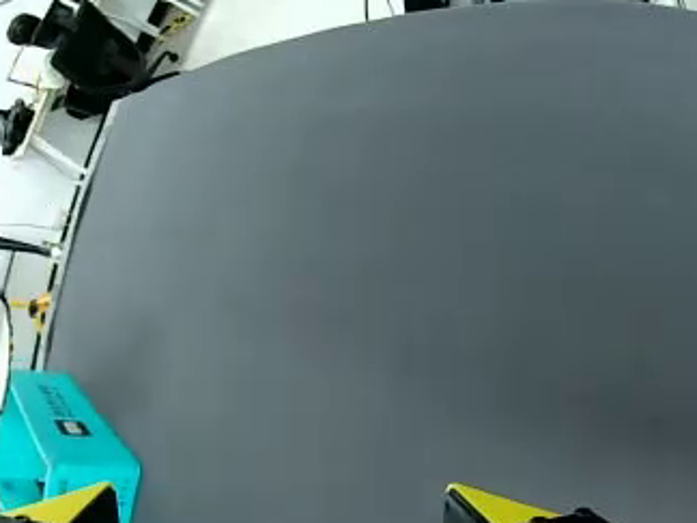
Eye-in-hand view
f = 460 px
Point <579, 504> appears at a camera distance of 27 cm.
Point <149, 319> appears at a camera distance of 67 cm.
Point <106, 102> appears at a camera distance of 252 cm.
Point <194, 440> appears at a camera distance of 53 cm.
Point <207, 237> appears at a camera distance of 62 cm.
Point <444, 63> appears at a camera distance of 45 cm.
